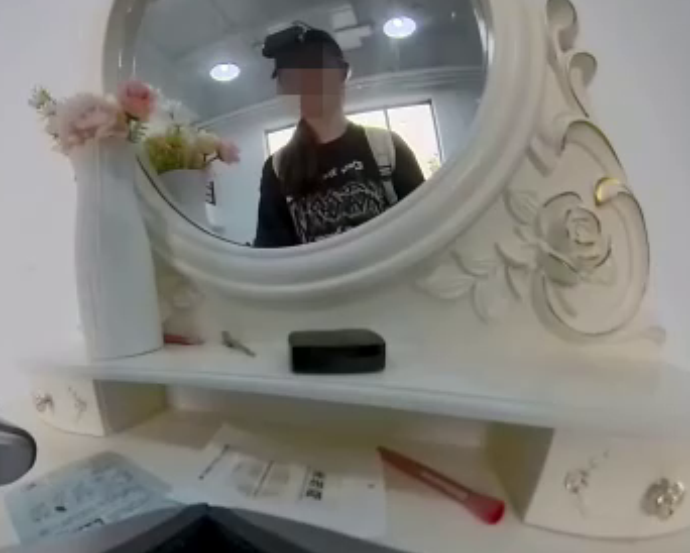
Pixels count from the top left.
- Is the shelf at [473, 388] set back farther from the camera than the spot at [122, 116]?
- no
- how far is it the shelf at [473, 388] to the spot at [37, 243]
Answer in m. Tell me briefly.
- A string stretched from the shelf at [473, 388] to the spot at [37, 243] would measure 0.66 m.
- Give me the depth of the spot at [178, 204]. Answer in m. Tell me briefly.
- The spot at [178, 204] has a depth from the camera of 0.37 m.
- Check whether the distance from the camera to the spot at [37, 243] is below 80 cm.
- yes
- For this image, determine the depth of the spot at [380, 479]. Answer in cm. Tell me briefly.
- Measured from the camera, the spot at [380, 479] is 21 cm away.
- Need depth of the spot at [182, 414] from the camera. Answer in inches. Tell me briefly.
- Along the camera's viewing axis, the spot at [182, 414] is 12 in out.
